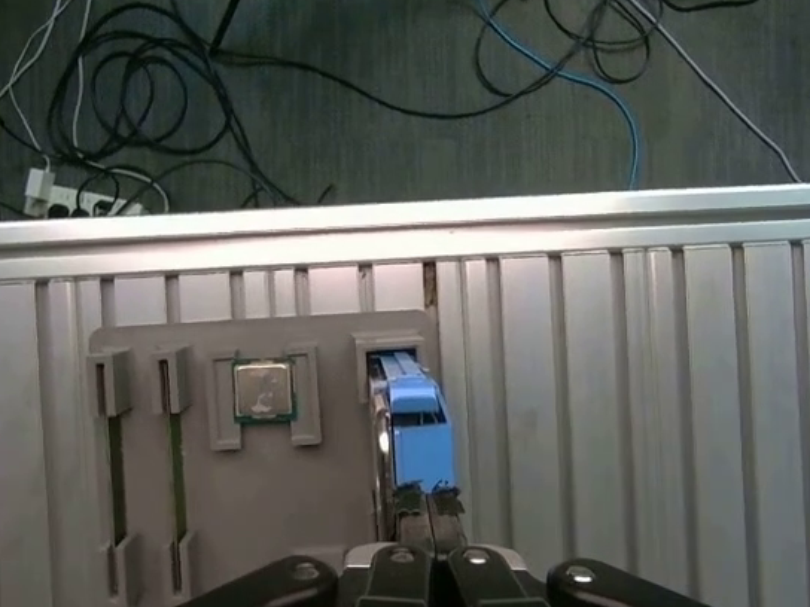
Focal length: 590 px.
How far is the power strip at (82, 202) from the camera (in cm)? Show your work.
Actual size ≈ 22.3 cm
Edge pixels: (26, 191), (141, 214)
Size in pixels = √((141 - 26)² + (214 - 191)²) = 117 px
Depth = focal length · actual size / size in pixels = 590 · 22.3 / 117 = 112.5 cm
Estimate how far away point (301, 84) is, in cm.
118.8
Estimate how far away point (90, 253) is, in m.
0.362
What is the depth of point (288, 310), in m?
0.362
